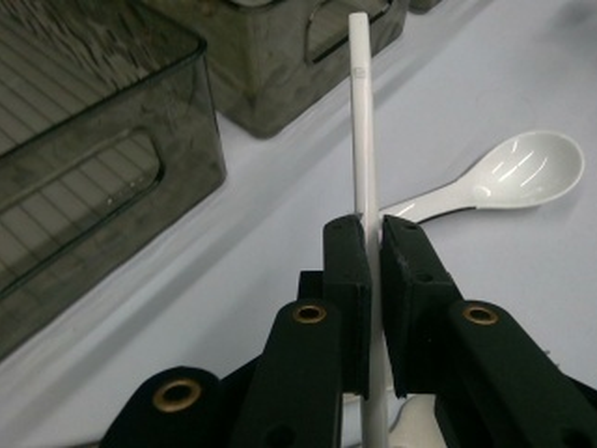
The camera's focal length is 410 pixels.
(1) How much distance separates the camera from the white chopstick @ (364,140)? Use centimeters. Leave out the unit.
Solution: 12.7
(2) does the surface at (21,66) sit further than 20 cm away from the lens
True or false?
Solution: True
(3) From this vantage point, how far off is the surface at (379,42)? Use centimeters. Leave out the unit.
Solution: 26.9
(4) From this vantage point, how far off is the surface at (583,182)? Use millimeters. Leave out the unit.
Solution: 219
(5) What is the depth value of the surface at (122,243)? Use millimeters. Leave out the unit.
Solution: 183
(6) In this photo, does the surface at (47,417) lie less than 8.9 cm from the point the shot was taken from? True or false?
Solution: False
